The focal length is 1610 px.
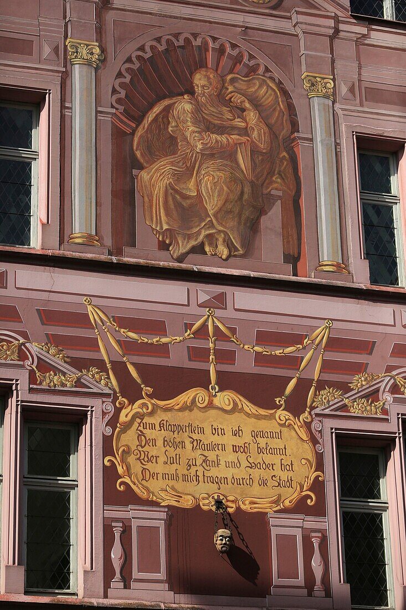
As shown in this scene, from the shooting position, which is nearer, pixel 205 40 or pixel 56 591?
pixel 56 591

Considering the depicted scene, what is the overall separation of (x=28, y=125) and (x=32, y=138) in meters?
0.15

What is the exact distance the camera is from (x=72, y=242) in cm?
1475

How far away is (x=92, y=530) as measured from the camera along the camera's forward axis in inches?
541

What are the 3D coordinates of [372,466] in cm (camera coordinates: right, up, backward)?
(158, -151, -1507)

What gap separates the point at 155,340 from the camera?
1459 centimetres

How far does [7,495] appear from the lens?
13.7 m

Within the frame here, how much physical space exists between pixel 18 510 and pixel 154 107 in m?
4.29

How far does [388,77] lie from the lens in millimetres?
16578

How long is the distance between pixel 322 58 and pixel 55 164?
3176mm

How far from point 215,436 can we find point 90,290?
5.68 feet

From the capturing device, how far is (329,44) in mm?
16484

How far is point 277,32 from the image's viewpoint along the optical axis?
16359 mm

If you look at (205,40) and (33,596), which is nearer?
(33,596)

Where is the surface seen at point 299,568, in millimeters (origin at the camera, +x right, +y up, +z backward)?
(854, -2320, -14211)

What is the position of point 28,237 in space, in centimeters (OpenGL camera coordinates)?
(-161, 63, -1489)

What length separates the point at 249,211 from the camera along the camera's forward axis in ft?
50.9

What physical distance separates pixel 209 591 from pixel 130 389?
6.29 ft

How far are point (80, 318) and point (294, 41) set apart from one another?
398 cm

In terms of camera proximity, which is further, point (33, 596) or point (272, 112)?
point (272, 112)

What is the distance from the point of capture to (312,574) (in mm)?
14219
